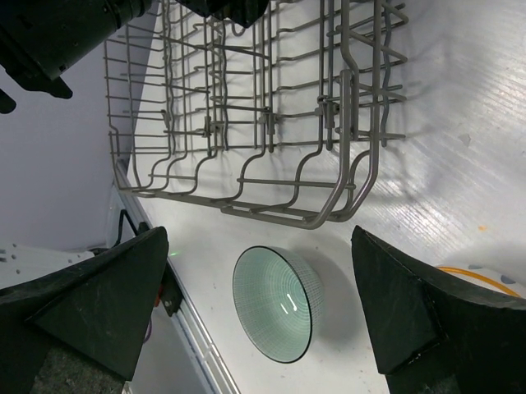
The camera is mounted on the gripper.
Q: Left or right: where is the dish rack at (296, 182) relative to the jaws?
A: right
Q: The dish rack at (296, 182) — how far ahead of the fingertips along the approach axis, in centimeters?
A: 15.1 cm
